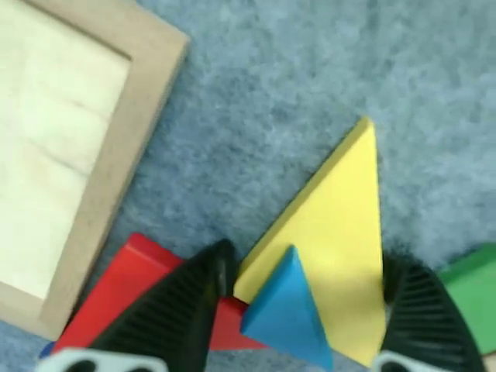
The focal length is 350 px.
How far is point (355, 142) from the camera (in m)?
0.088
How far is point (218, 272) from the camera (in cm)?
10.6
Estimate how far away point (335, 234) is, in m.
0.100
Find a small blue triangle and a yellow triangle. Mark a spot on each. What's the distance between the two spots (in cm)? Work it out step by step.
Small blue triangle: pixel (287, 314), depth ≈ 10.5 cm
Yellow triangle: pixel (341, 210), depth ≈ 9.7 cm
Offset in the image plane ≈ 3.5 cm
Depth offset = 10.5 − 9.7 = 0.8 cm
Distance = √(offset in the image plane² + depth offset²) = √(3.5² + 0.8²) = 3.6 cm
